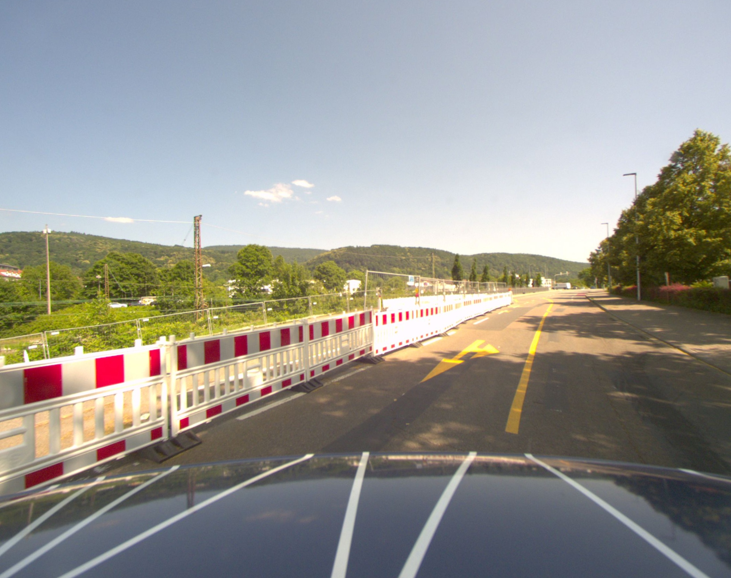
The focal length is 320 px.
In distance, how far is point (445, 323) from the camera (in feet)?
35.8

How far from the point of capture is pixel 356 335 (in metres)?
6.25

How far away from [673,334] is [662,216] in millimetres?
18748

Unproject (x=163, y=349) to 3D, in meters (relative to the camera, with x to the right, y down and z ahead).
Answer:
(-12.04, 3.64, 18.87)

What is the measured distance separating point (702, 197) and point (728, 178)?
1680 millimetres

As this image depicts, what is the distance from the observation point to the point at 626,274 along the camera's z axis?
3340 cm

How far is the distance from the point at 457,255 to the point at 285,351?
39.0 meters

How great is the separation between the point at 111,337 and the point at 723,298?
31301 mm

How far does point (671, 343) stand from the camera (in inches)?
349

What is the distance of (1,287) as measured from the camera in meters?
64.1

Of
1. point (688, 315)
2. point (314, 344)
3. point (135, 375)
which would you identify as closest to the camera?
point (135, 375)

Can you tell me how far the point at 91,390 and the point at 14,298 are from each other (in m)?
92.8

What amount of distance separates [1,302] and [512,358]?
309ft

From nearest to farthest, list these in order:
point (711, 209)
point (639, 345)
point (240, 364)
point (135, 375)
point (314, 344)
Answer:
point (135, 375), point (240, 364), point (314, 344), point (639, 345), point (711, 209)

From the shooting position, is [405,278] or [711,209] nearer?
[405,278]

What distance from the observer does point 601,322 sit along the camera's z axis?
14.4 metres

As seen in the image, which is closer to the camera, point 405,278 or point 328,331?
point 328,331

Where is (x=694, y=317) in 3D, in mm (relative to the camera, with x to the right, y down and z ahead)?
(14187, 1258, 13589)

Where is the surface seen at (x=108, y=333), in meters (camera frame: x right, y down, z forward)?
(-16.08, 2.82, 19.81)

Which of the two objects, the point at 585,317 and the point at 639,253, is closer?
the point at 585,317

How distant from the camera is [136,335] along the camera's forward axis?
67.0 feet

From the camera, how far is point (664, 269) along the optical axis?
72.5 ft

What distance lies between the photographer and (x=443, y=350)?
862 cm
